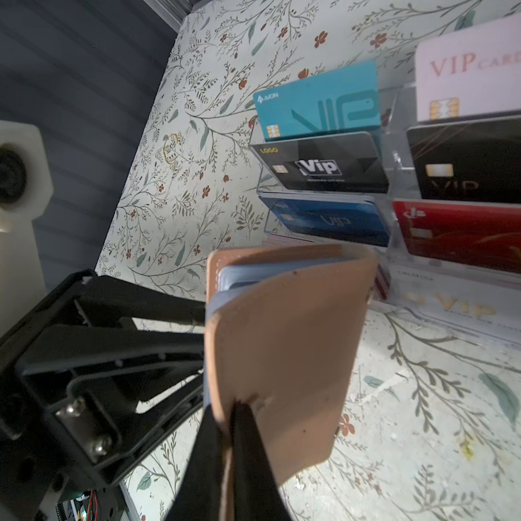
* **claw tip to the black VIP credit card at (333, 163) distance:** 16 centimetres
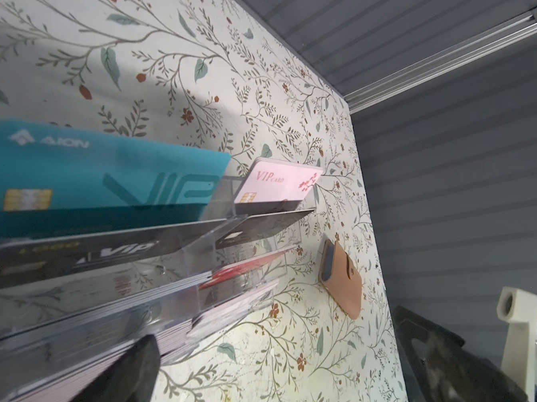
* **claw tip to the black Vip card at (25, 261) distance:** 9 centimetres
